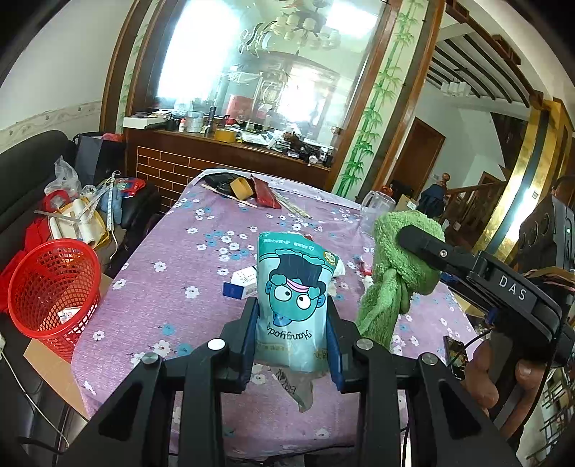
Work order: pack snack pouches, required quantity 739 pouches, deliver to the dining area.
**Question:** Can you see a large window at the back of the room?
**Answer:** Yes, there is.

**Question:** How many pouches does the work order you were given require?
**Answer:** 739 pouches

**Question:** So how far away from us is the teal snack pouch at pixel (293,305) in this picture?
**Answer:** Seen from the camera, the teal snack pouch at pixel (293,305) lies at a depth of 10.2 cm.

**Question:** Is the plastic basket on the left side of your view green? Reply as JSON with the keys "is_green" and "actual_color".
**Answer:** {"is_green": false, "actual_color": "red"}

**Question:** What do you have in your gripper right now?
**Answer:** I'm holding a shiny teal and white packet with a cartoon face on it.

